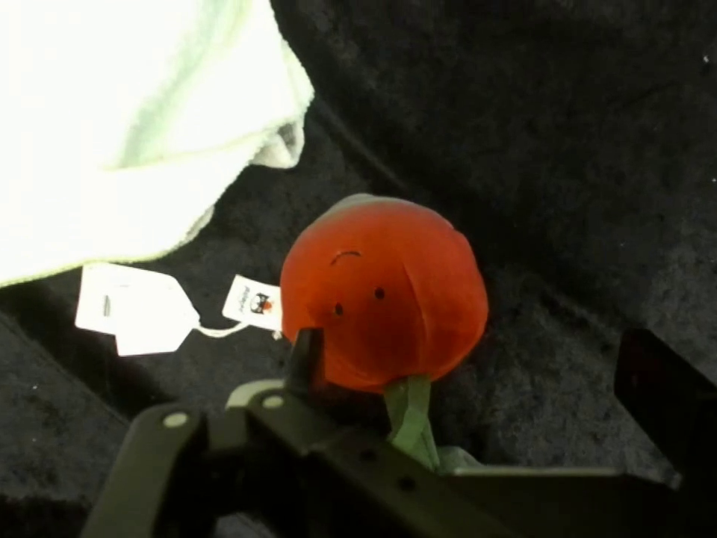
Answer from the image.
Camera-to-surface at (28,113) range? 17.5 cm.
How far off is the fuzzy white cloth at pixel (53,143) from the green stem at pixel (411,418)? 15.2 cm.
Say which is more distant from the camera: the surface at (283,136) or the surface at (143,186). The surface at (283,136).
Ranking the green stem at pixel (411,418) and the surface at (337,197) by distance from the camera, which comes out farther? The surface at (337,197).
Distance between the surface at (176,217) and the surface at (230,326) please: 7.9 cm.
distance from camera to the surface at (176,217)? 19.1 cm.
